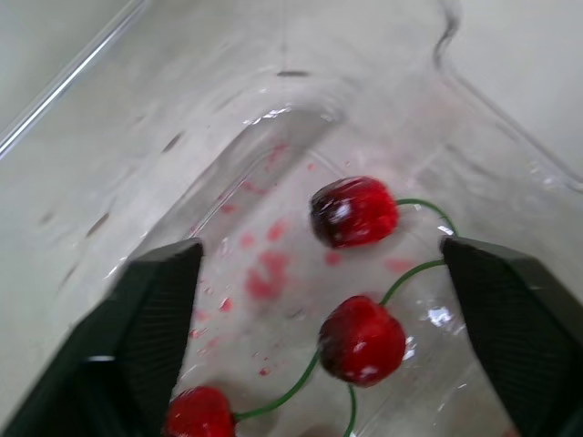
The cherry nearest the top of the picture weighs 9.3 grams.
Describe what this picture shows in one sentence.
Shiny red cherries with green stems lie in a clear plastic container marked with red spots, with dark gripper fingers on either side.
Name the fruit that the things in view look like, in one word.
cherries
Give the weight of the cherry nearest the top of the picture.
9.3 grams
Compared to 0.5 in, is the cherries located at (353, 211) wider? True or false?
True
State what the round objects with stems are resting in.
a clear plastic container
